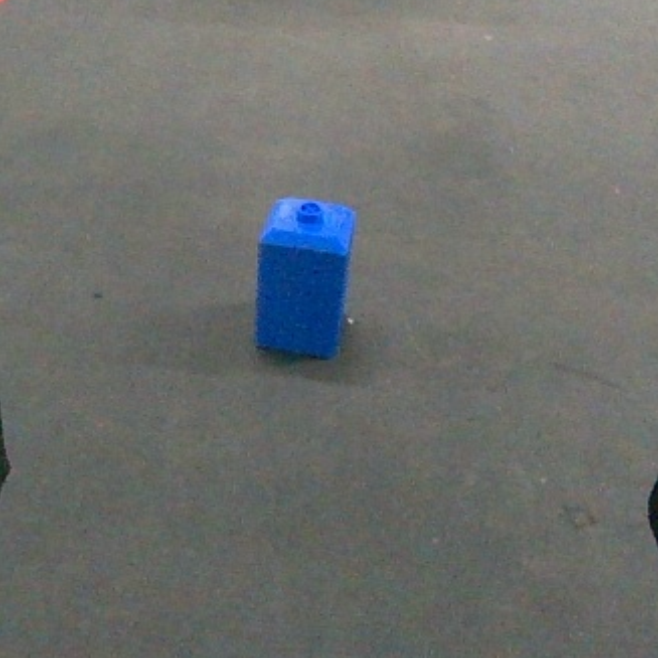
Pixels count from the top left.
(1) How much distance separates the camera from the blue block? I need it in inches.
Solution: 16.6 inches
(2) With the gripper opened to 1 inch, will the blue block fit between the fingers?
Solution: nope
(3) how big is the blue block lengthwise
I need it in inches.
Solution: 3.3 inches
